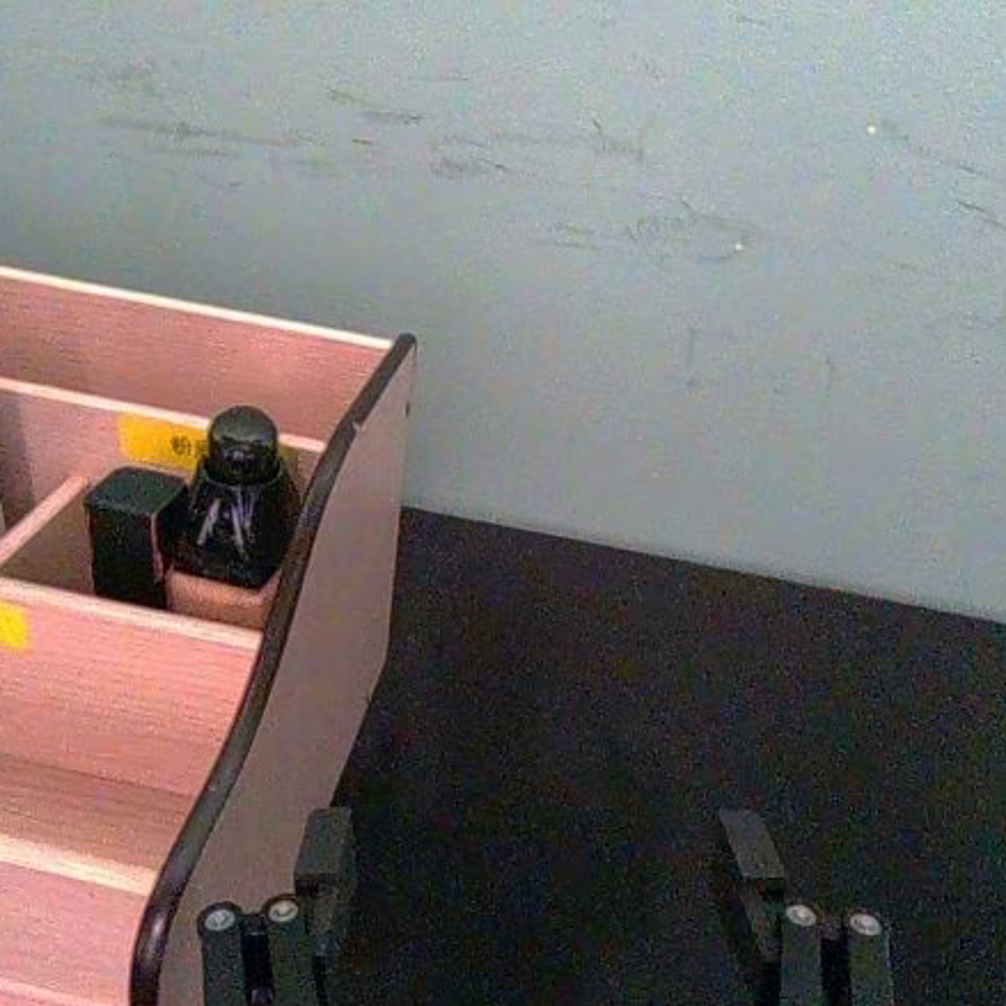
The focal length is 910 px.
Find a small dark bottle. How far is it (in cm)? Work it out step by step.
Pixel: (241, 493)
Edge pixels: (226, 580), (264, 412)
Size in the image = sqrt((264 - 226)^2 + (580 - 412)^2) = 172 px
Actual size: about 4.2 cm
Depth = focal length * actual size / size in the image = 910 * 4.2 / 172 = 22.2 cm
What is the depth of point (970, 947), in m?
0.296
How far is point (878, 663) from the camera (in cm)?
40.8
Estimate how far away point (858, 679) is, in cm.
39.7
